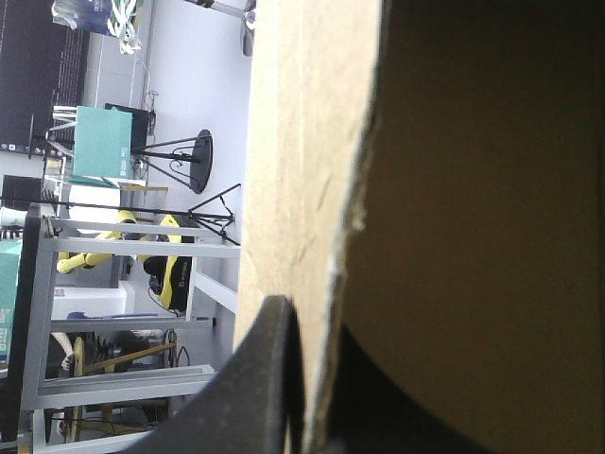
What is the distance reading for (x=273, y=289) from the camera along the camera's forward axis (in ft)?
0.404

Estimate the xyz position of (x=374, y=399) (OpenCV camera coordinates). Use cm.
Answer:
(1.2, 3.0, 7.2)

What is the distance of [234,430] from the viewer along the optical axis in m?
0.063

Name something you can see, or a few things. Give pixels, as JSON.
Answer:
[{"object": "box", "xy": [302, 143]}]

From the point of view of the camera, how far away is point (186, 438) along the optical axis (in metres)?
0.060

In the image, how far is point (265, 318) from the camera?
0.328ft

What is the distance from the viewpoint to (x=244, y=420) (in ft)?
0.215

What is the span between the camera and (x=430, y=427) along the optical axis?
0.064 meters

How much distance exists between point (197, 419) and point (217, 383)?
0.44 inches

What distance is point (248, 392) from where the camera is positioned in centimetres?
7.4

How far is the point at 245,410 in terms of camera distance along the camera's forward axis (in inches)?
2.70

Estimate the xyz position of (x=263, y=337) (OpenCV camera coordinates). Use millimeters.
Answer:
(-7, 26, 92)
